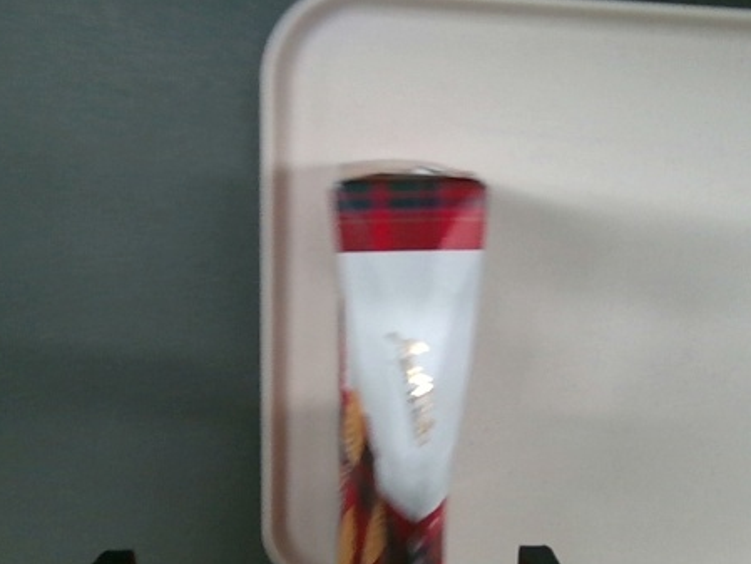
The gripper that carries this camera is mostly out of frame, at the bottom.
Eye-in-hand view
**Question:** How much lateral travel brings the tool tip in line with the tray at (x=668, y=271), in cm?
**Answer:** right by 14.1

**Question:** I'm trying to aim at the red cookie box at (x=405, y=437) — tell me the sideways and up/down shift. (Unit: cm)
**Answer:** right by 2.2, up by 2.6

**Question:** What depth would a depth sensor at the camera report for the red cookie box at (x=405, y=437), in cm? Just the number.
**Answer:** 17.5

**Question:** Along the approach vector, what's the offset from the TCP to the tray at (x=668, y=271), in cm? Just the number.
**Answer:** 12.7

